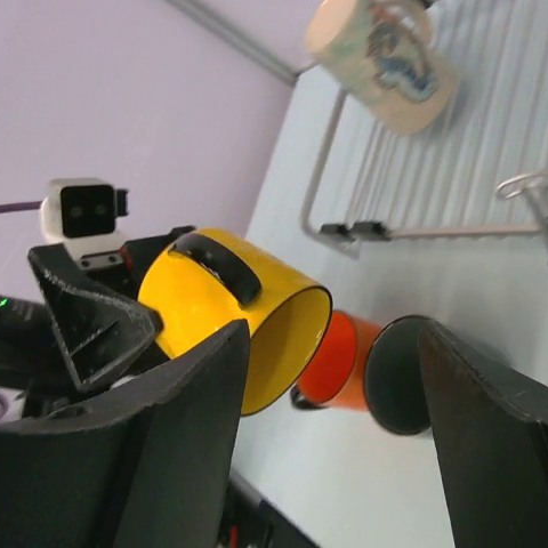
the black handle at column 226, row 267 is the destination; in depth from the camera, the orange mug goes closer
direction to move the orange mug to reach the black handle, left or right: left
